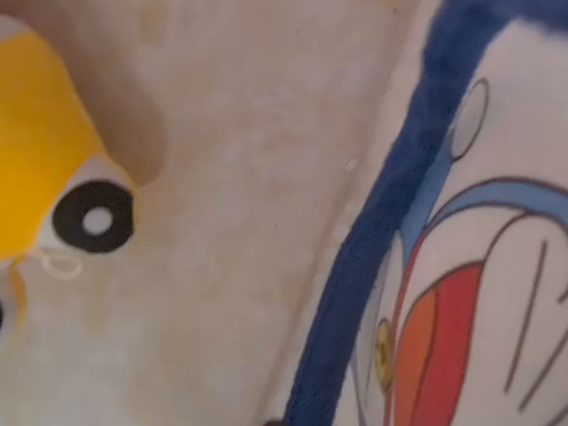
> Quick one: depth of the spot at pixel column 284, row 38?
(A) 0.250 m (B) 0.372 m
A
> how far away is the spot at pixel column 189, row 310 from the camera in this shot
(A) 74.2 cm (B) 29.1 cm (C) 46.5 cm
B
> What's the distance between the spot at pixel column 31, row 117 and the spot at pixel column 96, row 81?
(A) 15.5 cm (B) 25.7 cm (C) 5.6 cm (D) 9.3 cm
C
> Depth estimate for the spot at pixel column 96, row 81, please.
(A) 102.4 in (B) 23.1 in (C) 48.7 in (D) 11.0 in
D
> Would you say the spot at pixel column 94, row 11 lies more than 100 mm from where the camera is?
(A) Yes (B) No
A
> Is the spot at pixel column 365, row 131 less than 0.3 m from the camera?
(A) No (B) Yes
B
